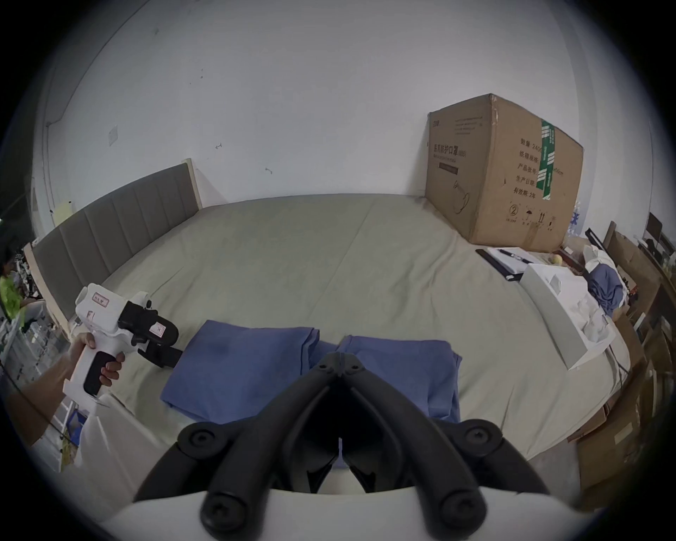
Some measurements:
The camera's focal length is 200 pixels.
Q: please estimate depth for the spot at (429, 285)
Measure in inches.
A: 16.0
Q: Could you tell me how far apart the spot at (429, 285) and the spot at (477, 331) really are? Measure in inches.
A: 5.7
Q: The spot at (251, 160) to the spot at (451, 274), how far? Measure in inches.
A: 47.2
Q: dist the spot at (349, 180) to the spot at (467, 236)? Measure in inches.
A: 28.6
